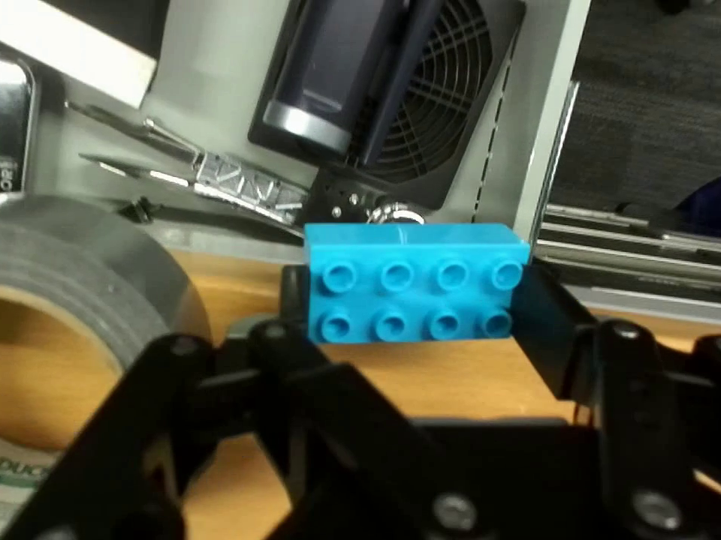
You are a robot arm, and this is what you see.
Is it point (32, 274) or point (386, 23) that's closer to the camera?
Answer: point (32, 274)
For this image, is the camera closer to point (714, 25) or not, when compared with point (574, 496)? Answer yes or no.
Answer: no
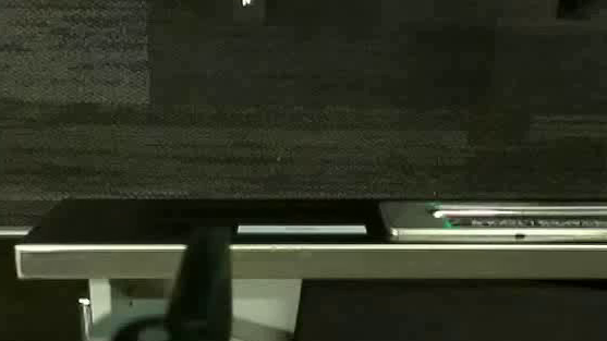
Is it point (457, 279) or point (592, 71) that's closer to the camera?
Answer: point (457, 279)
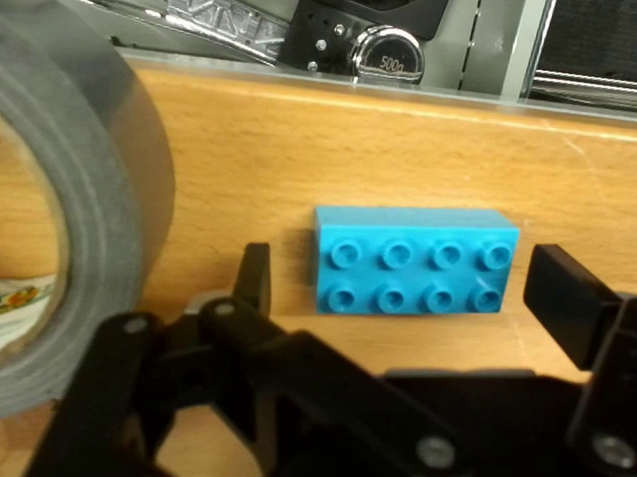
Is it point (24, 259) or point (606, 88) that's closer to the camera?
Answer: point (24, 259)
